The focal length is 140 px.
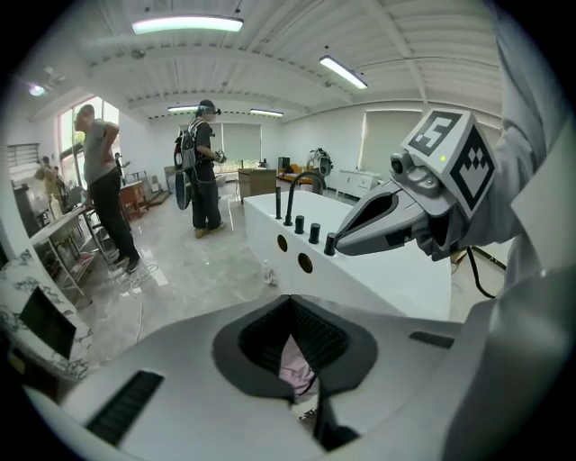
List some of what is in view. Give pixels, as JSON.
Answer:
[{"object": "pale pink cloth", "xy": [294, 366]}]

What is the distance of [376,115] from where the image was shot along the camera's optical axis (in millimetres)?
2599

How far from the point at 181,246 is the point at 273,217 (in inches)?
55.09

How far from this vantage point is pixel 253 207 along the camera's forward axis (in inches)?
41.38

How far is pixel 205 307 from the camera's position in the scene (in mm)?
813

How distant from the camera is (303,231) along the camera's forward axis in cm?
67.3

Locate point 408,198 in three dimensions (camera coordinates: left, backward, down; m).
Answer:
(-0.120, -0.109, -0.031)

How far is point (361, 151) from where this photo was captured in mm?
3275

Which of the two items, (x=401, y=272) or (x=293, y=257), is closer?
(x=401, y=272)

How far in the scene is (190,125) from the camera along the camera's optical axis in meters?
1.094

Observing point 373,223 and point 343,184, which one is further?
point 343,184

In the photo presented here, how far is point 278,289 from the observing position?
103.2cm

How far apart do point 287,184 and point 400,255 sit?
4.864 metres

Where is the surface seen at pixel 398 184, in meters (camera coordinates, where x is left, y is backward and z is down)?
(-0.129, -0.130, -0.054)

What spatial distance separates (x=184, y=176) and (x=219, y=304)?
1.340 metres

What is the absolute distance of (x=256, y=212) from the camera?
100.3 centimetres

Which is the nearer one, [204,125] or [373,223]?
[373,223]

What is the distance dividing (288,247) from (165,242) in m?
1.806
